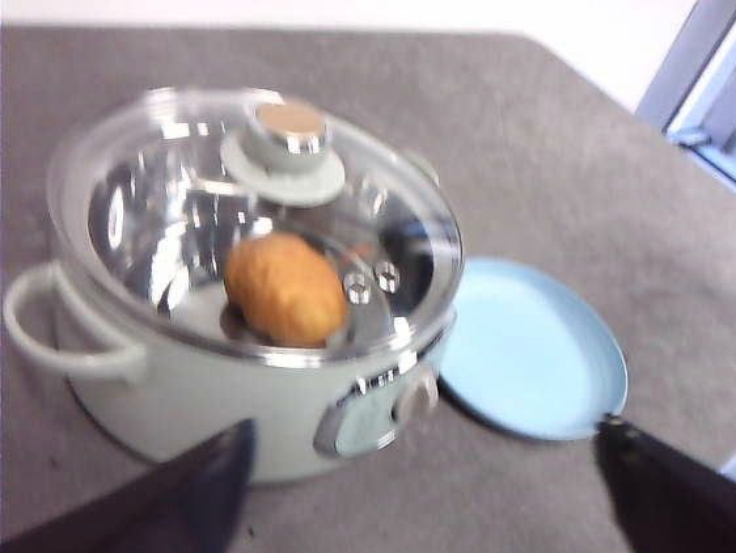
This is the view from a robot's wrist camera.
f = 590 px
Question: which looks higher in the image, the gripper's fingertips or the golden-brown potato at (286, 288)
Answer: The golden-brown potato at (286, 288).

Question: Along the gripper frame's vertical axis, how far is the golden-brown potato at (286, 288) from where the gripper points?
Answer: Down: 4.2 centimeters.

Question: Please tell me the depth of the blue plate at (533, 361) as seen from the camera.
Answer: About 53.8 centimeters.

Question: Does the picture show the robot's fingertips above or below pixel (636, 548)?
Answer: Above.

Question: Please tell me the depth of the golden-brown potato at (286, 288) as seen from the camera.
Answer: About 36.9 centimeters.

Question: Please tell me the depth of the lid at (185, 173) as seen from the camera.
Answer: About 40.6 centimeters.

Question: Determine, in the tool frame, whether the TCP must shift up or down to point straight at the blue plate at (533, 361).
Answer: Down.

